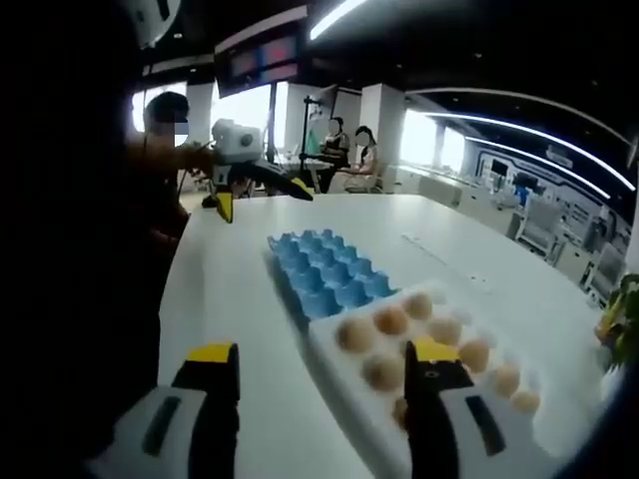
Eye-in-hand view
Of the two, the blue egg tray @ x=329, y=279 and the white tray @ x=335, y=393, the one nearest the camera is the white tray.
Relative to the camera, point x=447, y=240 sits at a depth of 56 cm.
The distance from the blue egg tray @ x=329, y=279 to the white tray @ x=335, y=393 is 17 cm.
